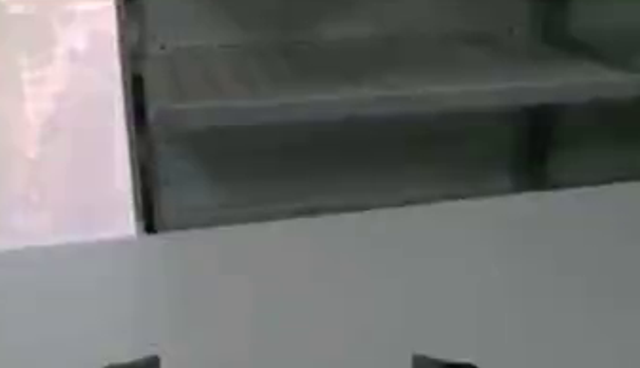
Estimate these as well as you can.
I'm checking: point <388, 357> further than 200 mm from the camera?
Yes
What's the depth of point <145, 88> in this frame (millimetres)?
~833 mm
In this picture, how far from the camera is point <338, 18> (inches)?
~54.3 in
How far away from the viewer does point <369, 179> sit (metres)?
~1.498 m
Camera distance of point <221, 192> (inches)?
~55.2 in
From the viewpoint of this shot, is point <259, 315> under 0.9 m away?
Yes
